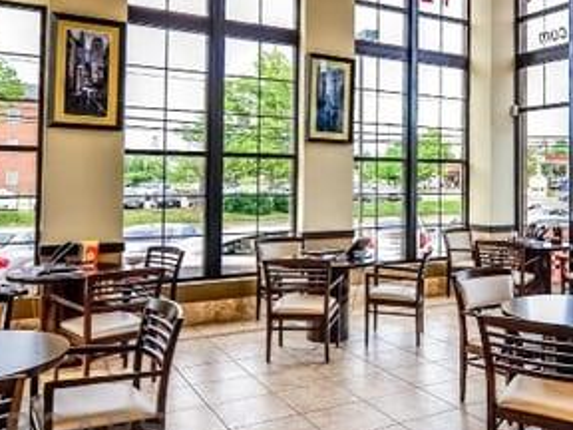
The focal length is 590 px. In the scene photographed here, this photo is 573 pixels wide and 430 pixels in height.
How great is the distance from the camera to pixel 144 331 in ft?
10.5

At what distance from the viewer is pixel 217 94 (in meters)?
6.22

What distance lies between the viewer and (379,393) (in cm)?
396

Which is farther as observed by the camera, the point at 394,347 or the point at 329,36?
the point at 329,36

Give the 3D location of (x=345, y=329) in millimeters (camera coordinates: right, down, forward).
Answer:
(528, 988, 5229)

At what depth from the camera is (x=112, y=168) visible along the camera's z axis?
5864 mm

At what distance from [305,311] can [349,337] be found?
2.77 feet

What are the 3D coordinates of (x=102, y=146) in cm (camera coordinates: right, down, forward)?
(-165, -65, 582)

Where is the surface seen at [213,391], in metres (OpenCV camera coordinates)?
(-0.44, 1.15, 4.19)

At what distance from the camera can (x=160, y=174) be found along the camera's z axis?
20.2ft

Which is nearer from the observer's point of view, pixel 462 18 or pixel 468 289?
pixel 468 289

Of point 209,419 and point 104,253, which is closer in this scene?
point 209,419

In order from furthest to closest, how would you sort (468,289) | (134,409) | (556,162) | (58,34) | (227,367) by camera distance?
(556,162), (58,34), (227,367), (468,289), (134,409)

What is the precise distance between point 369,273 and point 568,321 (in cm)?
320

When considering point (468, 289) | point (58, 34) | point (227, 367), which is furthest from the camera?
point (58, 34)

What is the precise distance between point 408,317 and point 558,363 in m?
3.59

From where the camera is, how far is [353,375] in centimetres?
435

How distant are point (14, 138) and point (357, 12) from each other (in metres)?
3.72

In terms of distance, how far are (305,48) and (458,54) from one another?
2.27 metres

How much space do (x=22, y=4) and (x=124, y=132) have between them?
1.38 m

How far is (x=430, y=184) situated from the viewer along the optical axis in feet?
24.0

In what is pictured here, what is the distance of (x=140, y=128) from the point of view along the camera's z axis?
6.03 metres

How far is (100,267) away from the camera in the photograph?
562cm
